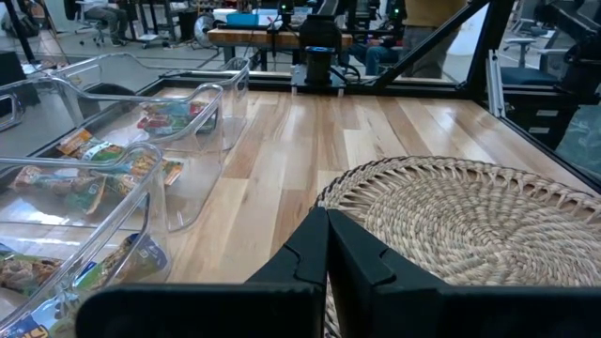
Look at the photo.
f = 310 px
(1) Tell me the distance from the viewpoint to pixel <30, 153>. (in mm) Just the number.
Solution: 425
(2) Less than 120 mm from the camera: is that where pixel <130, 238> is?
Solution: no
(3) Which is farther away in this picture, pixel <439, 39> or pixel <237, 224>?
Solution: pixel <439, 39>
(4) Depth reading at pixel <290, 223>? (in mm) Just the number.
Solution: 323
